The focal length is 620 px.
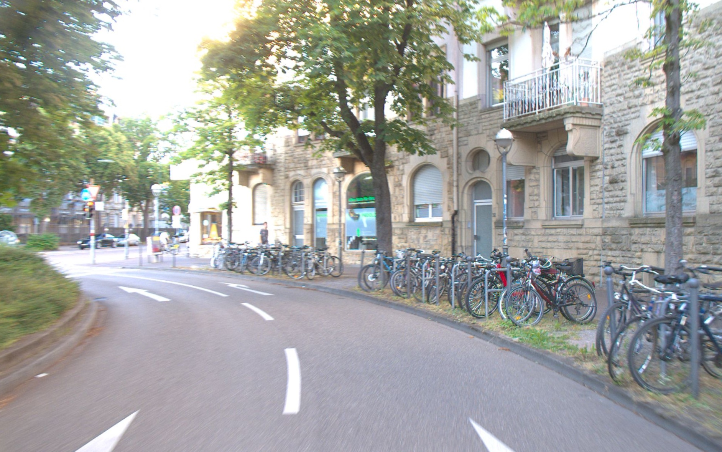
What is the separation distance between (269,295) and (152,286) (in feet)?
16.9

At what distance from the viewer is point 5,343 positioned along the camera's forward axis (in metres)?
7.32

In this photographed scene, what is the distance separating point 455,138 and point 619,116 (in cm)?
687

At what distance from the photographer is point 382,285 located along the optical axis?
15.7 metres

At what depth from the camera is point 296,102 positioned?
1894cm

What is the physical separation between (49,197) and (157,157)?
62.1ft

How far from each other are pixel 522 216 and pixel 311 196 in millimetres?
11498

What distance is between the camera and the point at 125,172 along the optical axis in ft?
228

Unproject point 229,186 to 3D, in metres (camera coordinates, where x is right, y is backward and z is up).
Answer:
(-5.78, -27.25, 1.65)

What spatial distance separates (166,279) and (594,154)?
14.6 m

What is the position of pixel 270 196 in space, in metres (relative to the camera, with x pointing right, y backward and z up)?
(-4.45, -30.49, 1.41)

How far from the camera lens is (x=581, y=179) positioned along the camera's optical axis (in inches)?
685

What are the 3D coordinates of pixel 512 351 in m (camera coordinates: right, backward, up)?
(2.10, -8.55, -1.65)

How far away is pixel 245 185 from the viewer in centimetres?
3135

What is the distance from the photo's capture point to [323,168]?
27889mm

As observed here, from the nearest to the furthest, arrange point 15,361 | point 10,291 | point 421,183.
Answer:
point 15,361 < point 10,291 < point 421,183

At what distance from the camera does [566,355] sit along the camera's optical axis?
7544 mm

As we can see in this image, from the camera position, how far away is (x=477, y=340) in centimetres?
935

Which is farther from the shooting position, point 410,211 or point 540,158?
point 410,211

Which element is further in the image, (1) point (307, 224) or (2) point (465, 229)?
(1) point (307, 224)

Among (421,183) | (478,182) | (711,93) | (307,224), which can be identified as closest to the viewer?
(711,93)

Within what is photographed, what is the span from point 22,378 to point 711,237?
11.9 m

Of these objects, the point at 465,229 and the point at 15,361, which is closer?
the point at 15,361
